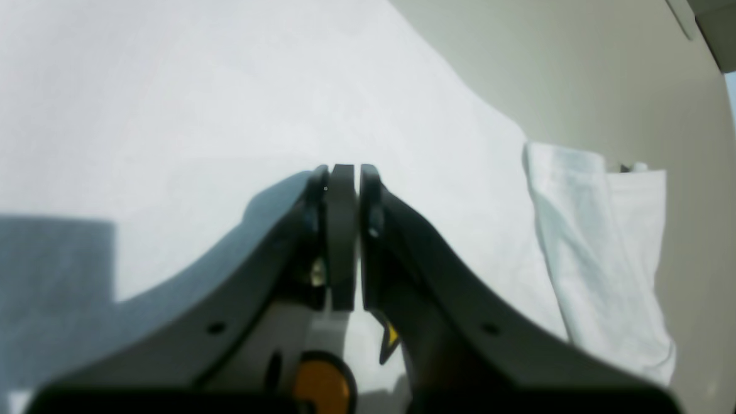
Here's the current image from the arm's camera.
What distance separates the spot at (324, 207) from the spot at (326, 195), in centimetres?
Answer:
0.4
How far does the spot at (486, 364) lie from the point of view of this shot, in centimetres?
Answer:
5.2
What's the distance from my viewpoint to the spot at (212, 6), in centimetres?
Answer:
11.9
